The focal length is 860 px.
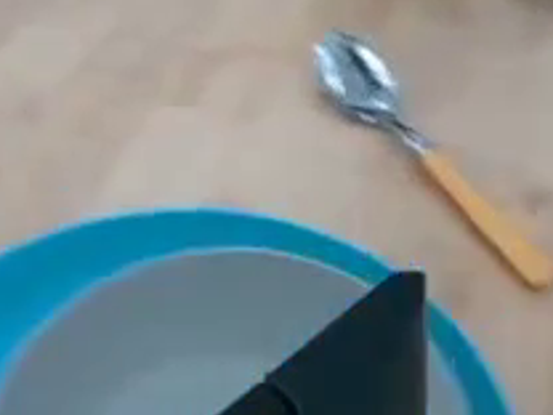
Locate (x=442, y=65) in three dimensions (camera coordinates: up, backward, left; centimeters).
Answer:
(8.8, -52.0, -10.3)

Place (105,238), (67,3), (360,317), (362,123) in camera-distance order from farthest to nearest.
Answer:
(67,3)
(362,123)
(105,238)
(360,317)

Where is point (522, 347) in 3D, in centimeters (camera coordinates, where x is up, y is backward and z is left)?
(-6.5, -38.8, -11.4)

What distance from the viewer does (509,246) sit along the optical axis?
422 millimetres

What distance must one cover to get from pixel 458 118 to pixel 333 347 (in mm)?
424

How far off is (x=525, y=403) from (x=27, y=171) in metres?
0.257

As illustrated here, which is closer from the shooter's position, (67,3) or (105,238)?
(105,238)

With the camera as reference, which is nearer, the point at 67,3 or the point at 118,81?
the point at 118,81

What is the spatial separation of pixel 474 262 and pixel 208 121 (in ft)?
0.527

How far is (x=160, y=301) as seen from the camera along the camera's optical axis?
1.124 ft

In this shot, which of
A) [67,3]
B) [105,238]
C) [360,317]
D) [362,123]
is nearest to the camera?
[360,317]

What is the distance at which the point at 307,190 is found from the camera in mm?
445

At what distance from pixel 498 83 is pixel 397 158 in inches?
3.84

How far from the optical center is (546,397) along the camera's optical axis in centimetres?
37.0

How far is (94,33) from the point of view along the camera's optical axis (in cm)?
51.1

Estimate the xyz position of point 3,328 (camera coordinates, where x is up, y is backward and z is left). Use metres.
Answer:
(-0.046, -0.364, 0.102)

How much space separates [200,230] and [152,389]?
7.3 cm

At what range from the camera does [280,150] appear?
1.519 ft

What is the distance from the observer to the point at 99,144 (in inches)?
17.99

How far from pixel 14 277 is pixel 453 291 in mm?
189

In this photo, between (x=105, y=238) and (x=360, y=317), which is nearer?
(x=360, y=317)

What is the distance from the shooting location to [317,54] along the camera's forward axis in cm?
49.8

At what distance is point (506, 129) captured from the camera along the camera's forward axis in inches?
19.17
